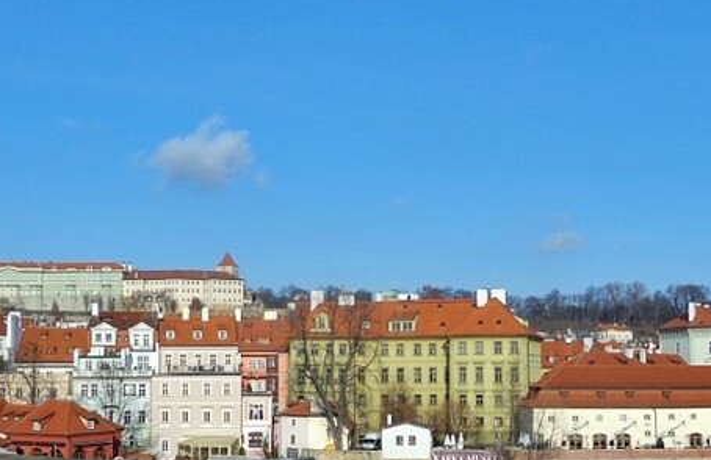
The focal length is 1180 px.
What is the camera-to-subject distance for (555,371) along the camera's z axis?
77.7 meters

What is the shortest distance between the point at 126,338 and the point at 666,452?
35468 millimetres

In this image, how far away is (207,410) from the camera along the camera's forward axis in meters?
72.5

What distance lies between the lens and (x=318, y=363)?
80.0 metres

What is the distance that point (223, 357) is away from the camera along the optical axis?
74.8m

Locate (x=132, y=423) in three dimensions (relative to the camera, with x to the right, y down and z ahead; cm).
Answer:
(-1371, 1190, 7239)

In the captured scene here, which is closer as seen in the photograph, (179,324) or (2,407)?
(2,407)

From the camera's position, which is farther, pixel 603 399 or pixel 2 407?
pixel 603 399

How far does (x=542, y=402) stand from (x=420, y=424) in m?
8.10

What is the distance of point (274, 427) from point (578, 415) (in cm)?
1927

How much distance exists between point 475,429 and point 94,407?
25154 mm

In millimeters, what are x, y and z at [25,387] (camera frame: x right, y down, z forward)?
(-22166, 10602, 79295)

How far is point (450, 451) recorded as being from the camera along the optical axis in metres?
66.8

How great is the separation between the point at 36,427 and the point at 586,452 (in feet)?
108

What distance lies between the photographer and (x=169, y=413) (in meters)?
72.1

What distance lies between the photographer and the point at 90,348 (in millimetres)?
79753

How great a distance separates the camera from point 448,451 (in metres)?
66.8

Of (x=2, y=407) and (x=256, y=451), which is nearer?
(x=2, y=407)

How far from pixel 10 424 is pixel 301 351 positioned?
2711 cm

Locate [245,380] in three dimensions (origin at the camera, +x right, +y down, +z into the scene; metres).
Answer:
(-7.37, 10.12, 78.64)

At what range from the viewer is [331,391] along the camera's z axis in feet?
248
